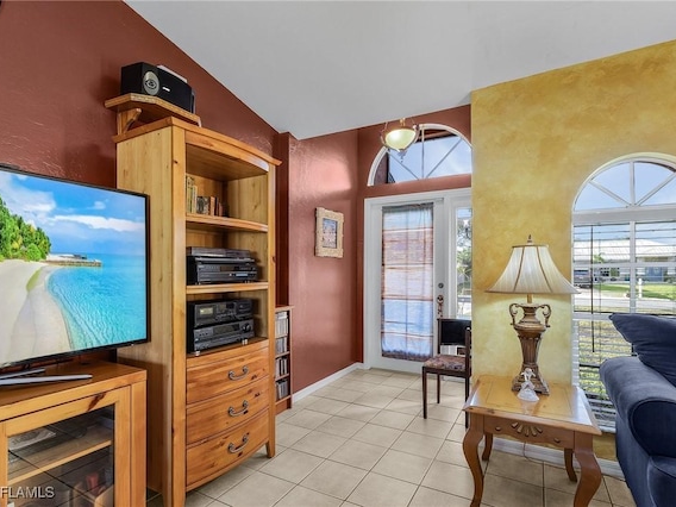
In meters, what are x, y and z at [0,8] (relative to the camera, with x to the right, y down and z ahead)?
(-1.48, -1.08, 1.62)

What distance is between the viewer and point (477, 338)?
2.33m

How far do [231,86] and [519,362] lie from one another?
2.82 m

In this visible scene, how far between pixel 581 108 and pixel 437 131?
6.38 feet

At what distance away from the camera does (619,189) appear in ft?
6.80

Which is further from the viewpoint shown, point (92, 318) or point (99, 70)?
point (99, 70)

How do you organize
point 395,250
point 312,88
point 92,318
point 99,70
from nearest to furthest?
point 92,318 < point 99,70 < point 312,88 < point 395,250

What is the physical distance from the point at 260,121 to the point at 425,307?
2.56m

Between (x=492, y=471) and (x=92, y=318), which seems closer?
(x=92, y=318)

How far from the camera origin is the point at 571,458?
197 centimetres

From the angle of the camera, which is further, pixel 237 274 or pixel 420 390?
pixel 420 390

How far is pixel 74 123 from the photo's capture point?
6.13 ft

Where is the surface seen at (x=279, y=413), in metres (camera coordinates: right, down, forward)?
(-0.49, 1.35, 3.00)

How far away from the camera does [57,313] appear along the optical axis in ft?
4.90

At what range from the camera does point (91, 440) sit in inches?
59.0

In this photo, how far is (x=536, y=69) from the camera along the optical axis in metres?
2.12

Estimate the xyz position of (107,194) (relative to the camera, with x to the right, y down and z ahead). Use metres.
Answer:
(-1.06, -0.27, 1.69)

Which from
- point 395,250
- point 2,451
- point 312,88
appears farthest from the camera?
point 395,250

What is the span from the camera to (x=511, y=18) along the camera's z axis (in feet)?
5.94

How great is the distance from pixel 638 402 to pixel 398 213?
299cm

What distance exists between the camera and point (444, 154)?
3.85 metres

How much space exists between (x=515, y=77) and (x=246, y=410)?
266 cm

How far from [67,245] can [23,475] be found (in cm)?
85
